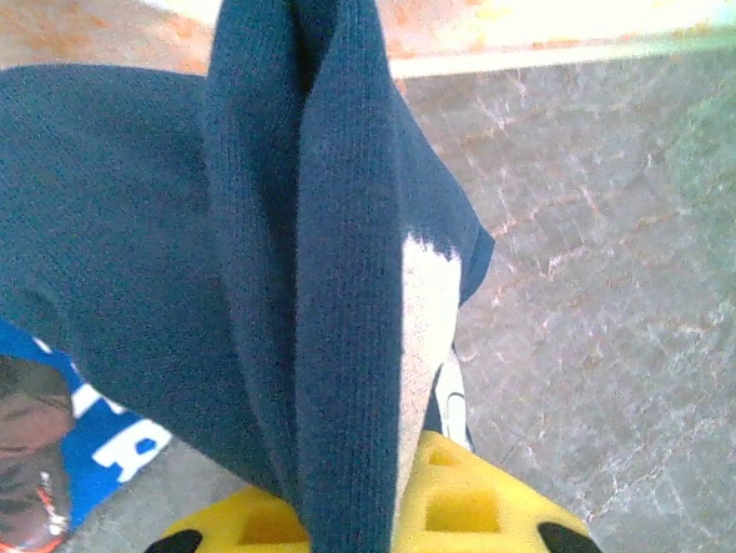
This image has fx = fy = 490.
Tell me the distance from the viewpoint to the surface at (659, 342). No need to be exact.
35cm
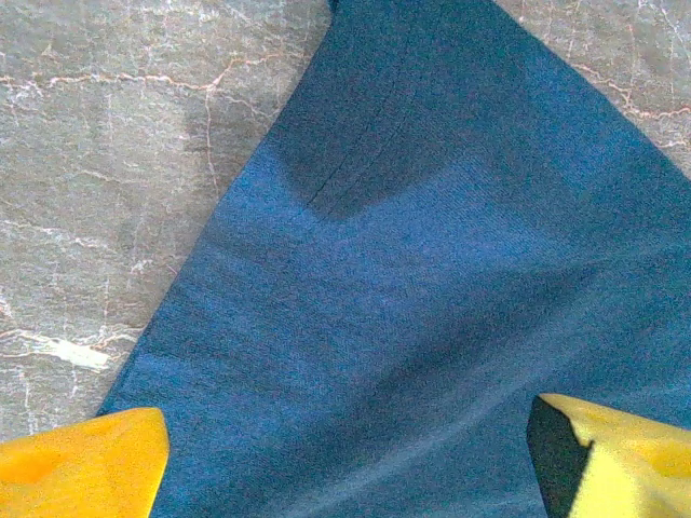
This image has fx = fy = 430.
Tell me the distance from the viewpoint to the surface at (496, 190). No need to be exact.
13cm
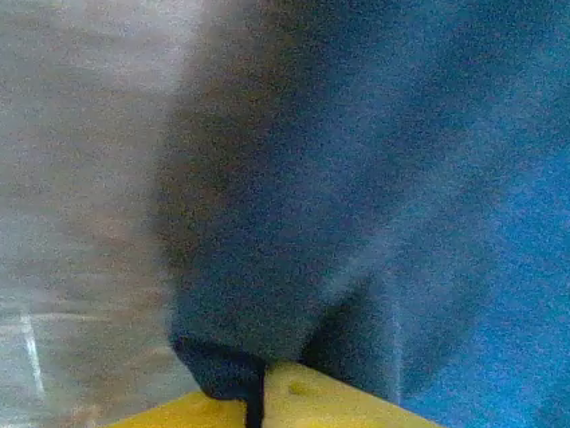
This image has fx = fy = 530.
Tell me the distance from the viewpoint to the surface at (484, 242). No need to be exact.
10cm
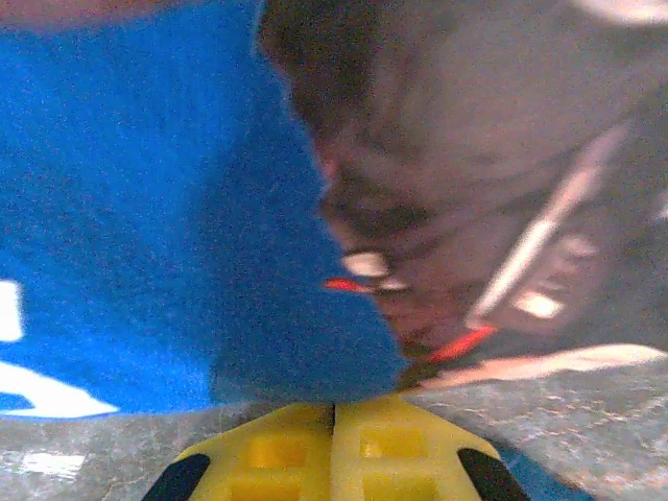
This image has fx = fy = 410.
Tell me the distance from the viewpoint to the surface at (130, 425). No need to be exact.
12cm
